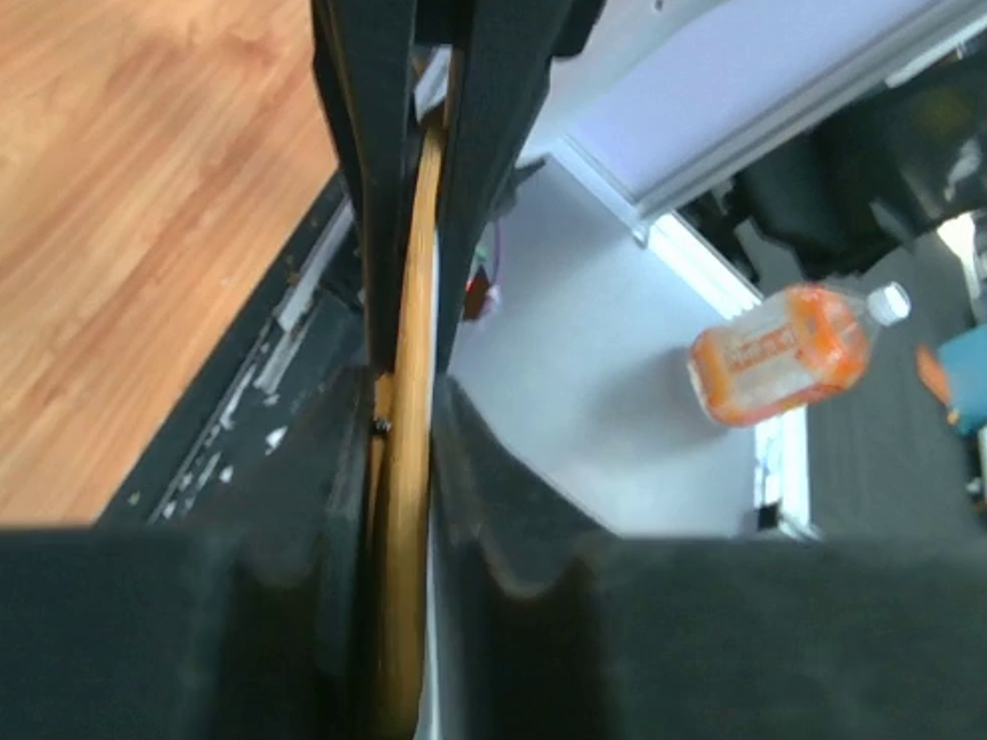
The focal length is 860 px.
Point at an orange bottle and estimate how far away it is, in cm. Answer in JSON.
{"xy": [776, 360], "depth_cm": 80.2}
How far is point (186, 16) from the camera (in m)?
0.675
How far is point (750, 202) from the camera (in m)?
2.350
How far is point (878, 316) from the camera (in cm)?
76.7
